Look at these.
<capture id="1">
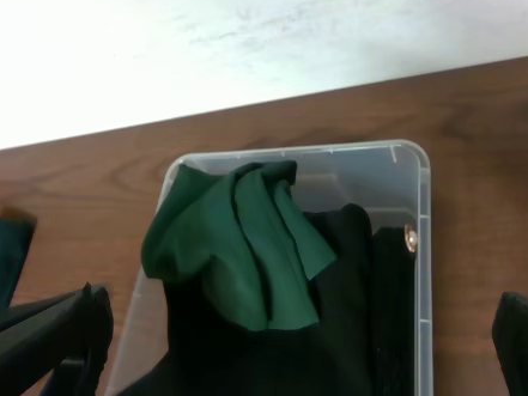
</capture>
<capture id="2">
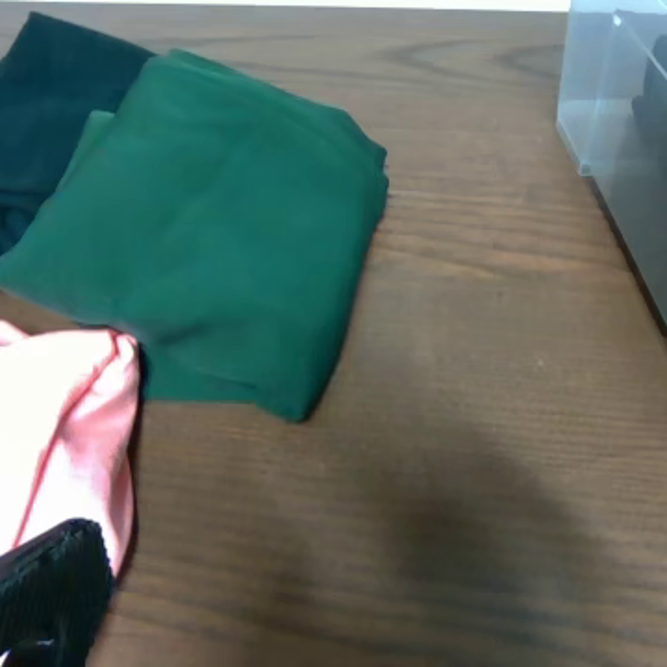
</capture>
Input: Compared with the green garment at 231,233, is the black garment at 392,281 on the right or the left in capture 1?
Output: right
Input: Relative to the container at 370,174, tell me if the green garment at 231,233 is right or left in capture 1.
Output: left
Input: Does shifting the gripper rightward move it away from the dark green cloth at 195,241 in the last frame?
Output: yes
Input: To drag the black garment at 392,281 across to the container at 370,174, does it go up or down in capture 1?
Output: up
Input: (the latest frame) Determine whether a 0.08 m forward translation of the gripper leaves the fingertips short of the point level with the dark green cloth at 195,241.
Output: yes
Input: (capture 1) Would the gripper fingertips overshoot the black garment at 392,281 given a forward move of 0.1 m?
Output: no
